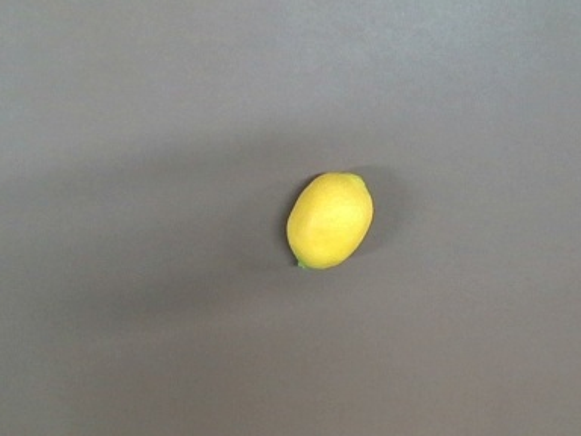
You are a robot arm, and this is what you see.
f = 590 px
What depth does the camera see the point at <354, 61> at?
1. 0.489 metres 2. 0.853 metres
1. 0.489 metres
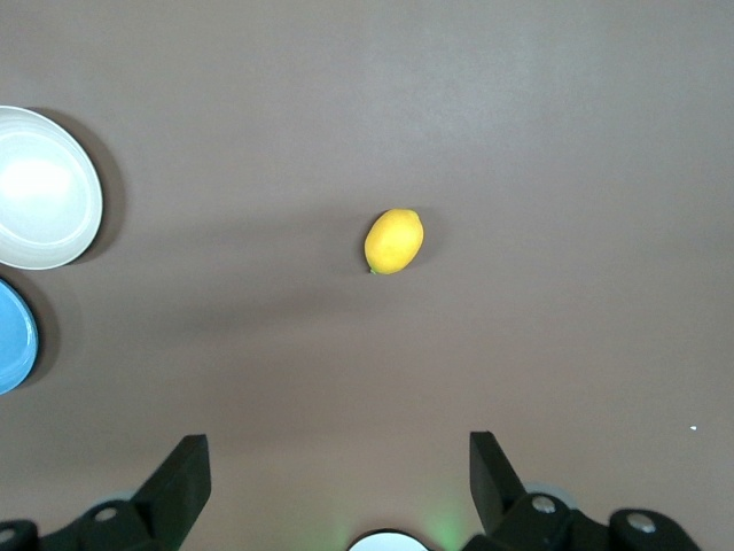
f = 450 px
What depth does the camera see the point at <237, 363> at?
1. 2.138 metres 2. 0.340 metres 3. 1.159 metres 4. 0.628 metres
4. 0.628 metres
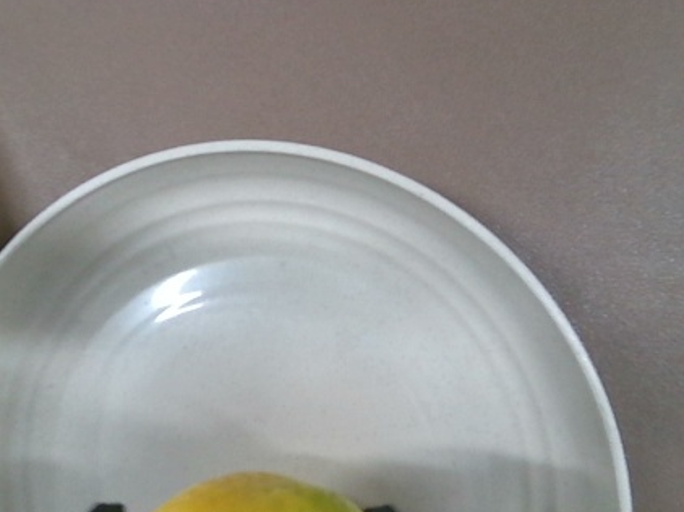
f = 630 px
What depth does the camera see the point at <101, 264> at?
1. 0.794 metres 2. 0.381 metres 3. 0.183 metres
3. 0.183 metres
